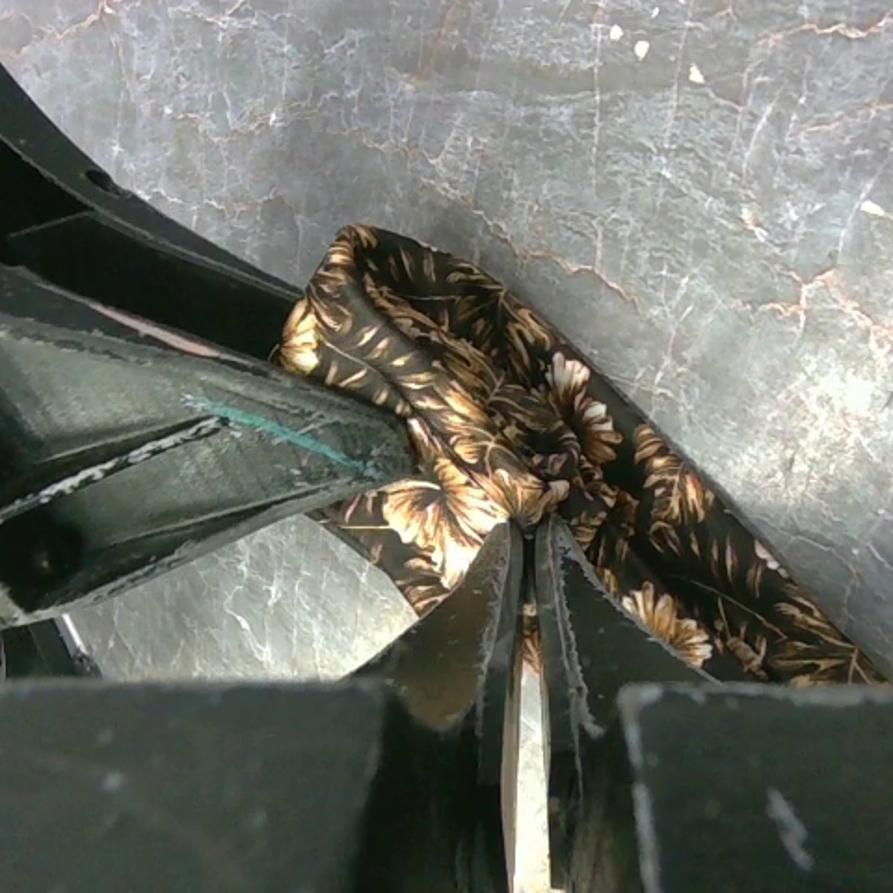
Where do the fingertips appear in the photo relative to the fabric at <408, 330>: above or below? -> In the photo, the fingertips are below the fabric at <408, 330>.
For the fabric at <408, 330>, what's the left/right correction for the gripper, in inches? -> 0.9 inches to the left or so.
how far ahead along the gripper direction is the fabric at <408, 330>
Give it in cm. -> About 2.8 centimetres along the axis.
